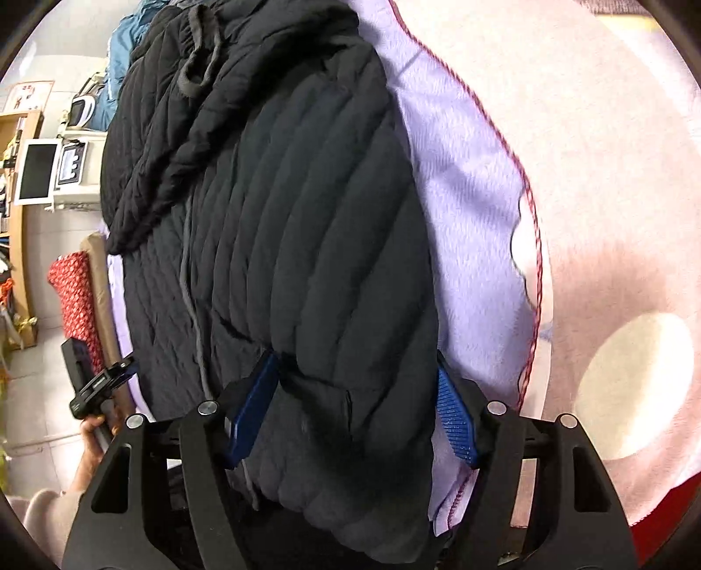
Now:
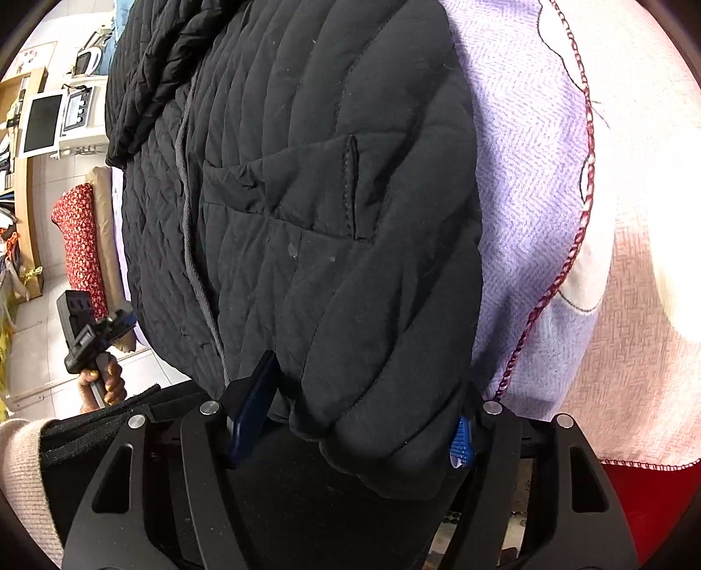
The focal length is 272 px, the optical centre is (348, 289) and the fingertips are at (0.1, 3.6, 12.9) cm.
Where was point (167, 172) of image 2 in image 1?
[174, 301]
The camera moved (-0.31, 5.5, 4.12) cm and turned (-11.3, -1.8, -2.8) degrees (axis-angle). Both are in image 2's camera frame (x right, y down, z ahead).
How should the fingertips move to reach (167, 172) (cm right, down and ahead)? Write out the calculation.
Same point in image 1: (174, 301)
Lens distortion: too large to triangulate
Estimated depth ≈ 19.3 cm
Right of the camera ≈ -16.9 cm
Down from the camera ≈ -10.8 cm
From the fingertips = (right, down, depth) − fingertips = (-16.9, -10.8, 19.3) − (0.1, 3.6, 12.9) = (-17.0, -14.4, 6.4) cm
Is that point where the fingertips would close? no
